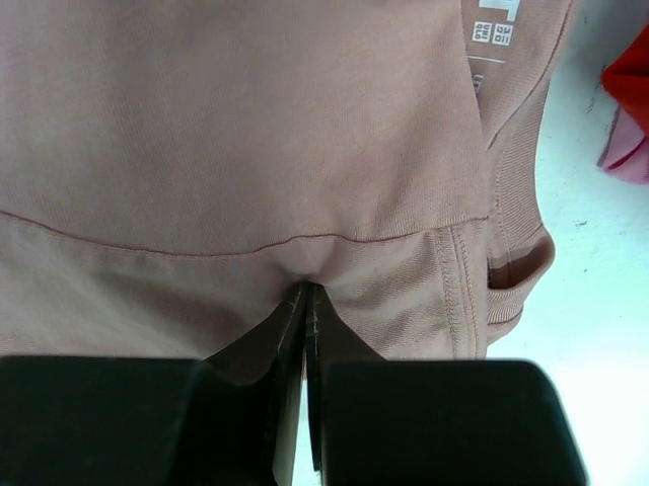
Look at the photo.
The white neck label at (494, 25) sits 110 mm from the camera.
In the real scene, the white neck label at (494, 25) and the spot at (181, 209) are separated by 106 mm, point to point.
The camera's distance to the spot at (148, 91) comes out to 106 mm.
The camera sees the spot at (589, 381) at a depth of 227 mm.
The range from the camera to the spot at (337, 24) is 104 mm.
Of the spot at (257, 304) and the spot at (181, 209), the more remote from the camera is the spot at (257, 304).
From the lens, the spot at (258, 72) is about 108 mm away.
